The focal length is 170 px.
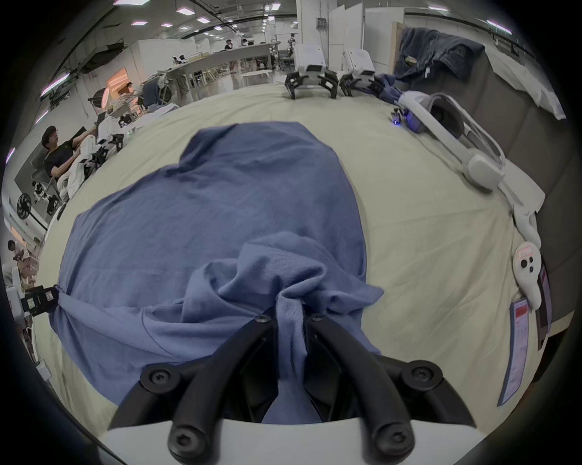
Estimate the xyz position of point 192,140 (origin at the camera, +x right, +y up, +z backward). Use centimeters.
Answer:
(-14.0, 13.2, -19.6)

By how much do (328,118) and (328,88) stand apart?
0.825ft

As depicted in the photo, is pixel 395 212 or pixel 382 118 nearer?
pixel 395 212

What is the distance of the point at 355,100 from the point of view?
1.250 feet

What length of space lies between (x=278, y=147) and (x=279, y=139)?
17 millimetres

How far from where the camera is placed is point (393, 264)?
0.444ft

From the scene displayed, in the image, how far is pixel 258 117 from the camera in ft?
1.030

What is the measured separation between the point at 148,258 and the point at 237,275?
0.437 ft

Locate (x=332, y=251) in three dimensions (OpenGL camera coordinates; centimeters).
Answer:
(3.2, -1.5, -13.2)

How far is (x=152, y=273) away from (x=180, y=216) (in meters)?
0.072

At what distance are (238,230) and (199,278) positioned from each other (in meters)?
0.062

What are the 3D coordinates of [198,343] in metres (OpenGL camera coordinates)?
(-0.068, -0.081, -0.097)

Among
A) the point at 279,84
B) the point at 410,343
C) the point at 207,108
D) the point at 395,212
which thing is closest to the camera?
the point at 410,343

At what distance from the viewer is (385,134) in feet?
0.853

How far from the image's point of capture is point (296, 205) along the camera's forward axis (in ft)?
0.528

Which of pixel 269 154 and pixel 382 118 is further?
pixel 382 118

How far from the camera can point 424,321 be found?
0.106 metres

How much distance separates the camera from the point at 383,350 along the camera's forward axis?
0.100 meters

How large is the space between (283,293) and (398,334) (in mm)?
100

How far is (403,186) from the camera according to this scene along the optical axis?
7.28 inches

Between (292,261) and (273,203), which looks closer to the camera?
(292,261)

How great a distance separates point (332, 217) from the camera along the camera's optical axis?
146mm

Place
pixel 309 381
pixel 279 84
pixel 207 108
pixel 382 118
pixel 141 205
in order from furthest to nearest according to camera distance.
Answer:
1. pixel 279 84
2. pixel 207 108
3. pixel 382 118
4. pixel 141 205
5. pixel 309 381
